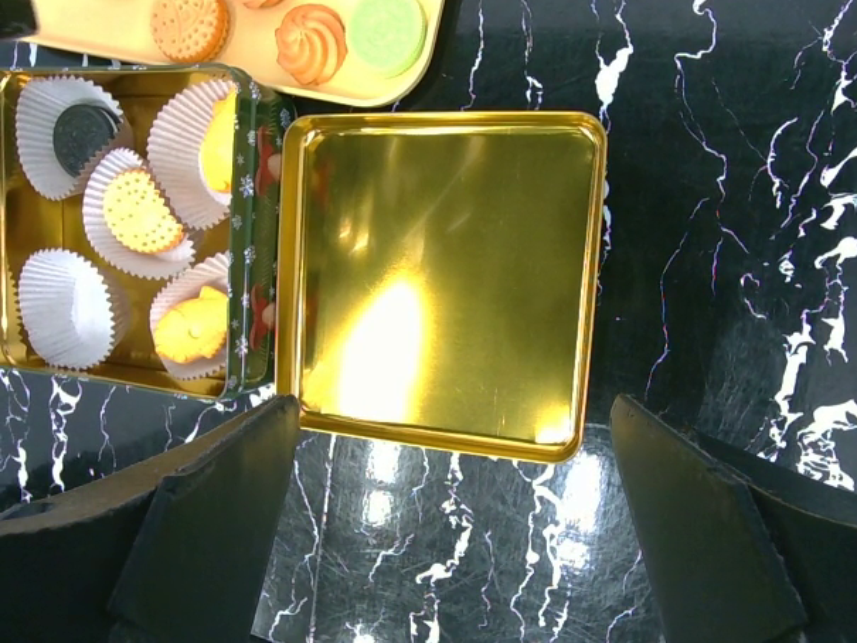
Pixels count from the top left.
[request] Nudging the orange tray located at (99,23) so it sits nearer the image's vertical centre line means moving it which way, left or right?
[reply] Right.
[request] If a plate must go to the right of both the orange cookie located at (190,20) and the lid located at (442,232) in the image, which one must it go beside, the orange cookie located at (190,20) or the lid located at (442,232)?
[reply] The lid.
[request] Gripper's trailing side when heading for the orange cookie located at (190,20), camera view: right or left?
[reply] Right.
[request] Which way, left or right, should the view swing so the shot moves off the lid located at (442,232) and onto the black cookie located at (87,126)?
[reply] Left.
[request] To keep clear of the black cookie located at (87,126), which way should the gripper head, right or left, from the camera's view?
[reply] Right.
